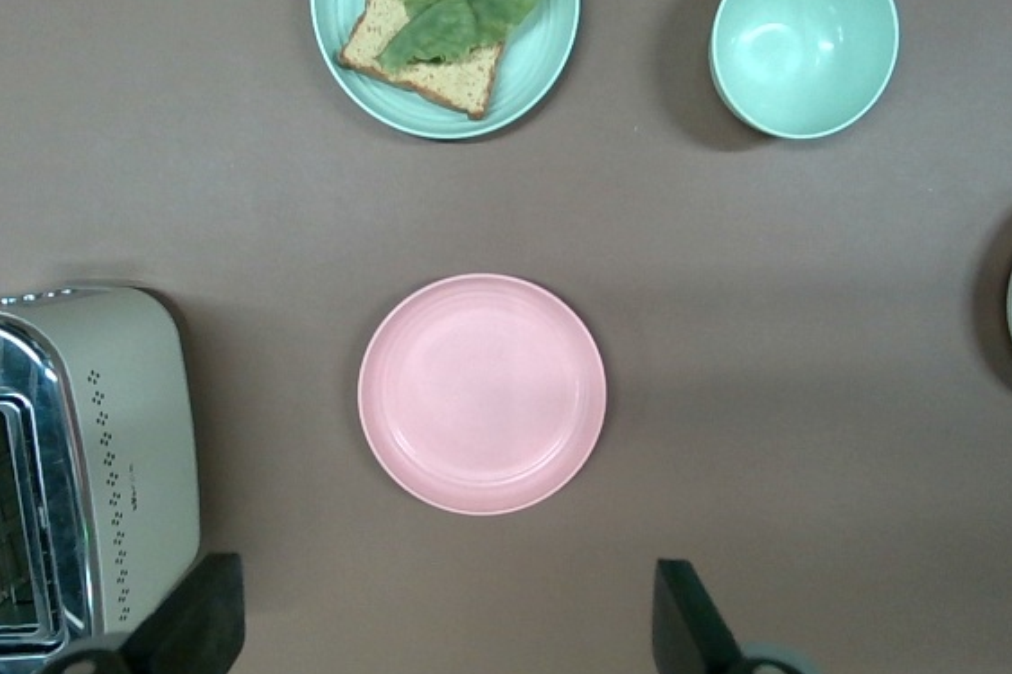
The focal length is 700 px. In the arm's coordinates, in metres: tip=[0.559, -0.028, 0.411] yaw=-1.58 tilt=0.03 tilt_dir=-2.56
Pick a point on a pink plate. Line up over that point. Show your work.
Pink plate: pixel (482, 371)
Where the gripper would land: (473, 352)
Error right in the picture: about 0.007 m
Error up in the picture: about -0.016 m
Picture right, in the arm's axes = (cos(yaw), sin(yaw)) = (cos(-1.58), sin(-1.58)) = (-0.009, -1.000)
Picture up, in the arm's axes = (-sin(yaw), cos(yaw)) = (1.000, -0.009)
Move = error right * picture right + error up * picture up = 0.007 * (-0.009, -1.000) + (-0.016) * (1.000, -0.009) = (-0.016, -0.007) m
Goal = tip + move = (0.559, -0.028) + (-0.016, -0.007) = (0.543, -0.035) m
Length of the move = sqrt((-0.016)^2 + (-0.007)^2) = 0.017 m
Already lined up (within 0.02 m)? 0.017 < 0.02, so yes
